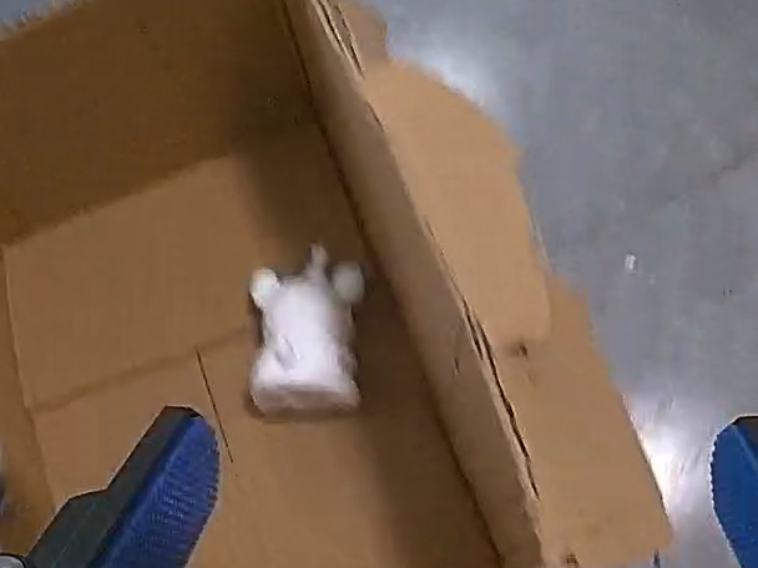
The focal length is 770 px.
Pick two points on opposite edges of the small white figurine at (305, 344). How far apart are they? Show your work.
Actual span ≈ 7.5 cm
Opposite edges: (305, 415), (307, 260)
Span in the image = √((307 - 305)² + (415 - 260)²) = 155 px
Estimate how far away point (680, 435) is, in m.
0.814
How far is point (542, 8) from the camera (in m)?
1.057
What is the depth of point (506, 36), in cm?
103.7
